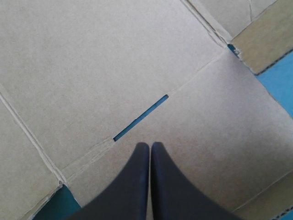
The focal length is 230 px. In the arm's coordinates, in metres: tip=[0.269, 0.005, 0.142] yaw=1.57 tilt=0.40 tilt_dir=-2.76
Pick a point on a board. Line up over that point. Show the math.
Board: at (91, 60)
Spot straight below the gripper: (159, 138)
Offset right in the picture ≈ -0.061 m
Offset up in the picture ≈ 0.065 m
Picture right, in the arm's axes = (cos(yaw), sin(yaw)) = (cos(1.57), sin(1.57)) = (0.001, 1.000)
Picture up, in the arm's axes = (-sin(yaw), cos(yaw)) = (-1.000, 0.001)
Move = offset right × picture right + offset up × picture up = -0.061 × (0.001, 1.000) + 0.065 × (-1.000, 0.001) = (-0.065, -0.061) m
Target = tip + move = (0.269, 0.005) + (-0.065, -0.061) = (0.204, -0.056) m
Length of the move = √((-0.065)² + (-0.061)²) = 0.089 m
Lined up before the move (within 0.02 m)? 0.089 ≥ 0.02, so no
